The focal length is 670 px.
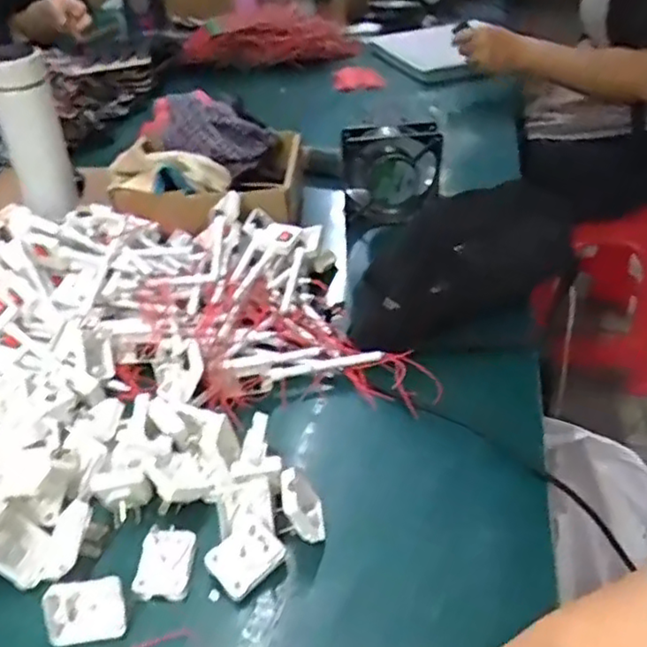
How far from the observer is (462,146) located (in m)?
1.058

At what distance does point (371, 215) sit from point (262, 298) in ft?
0.812

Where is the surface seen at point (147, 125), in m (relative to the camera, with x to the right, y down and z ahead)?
(-0.288, -0.323, 1.078)

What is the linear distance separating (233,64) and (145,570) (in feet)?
4.108

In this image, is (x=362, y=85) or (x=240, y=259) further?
(x=362, y=85)

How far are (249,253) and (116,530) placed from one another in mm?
347

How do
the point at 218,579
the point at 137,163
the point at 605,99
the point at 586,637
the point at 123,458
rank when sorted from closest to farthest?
the point at 586,637
the point at 218,579
the point at 123,458
the point at 137,163
the point at 605,99

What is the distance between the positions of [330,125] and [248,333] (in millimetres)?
922

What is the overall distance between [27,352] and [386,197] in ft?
1.517

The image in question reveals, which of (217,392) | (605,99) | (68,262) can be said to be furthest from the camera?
(605,99)

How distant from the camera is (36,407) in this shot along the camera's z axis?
550mm

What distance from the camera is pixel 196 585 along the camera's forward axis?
472 millimetres

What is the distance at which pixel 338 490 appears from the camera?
21.18 inches

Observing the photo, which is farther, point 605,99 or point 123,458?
point 605,99

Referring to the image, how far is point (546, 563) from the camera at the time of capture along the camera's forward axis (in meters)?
0.482

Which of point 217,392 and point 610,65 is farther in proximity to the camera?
point 610,65

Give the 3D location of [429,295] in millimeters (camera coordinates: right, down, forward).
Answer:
(105, -28, 663)

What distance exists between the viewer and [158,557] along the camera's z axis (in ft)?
1.565

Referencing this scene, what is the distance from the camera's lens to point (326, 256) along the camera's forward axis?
0.780 m

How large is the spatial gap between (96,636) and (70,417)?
18.8cm

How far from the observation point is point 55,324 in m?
0.662

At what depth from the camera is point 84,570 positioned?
0.482 m

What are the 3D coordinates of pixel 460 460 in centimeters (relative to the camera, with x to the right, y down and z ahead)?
(10.9, 10.9, 54.0)
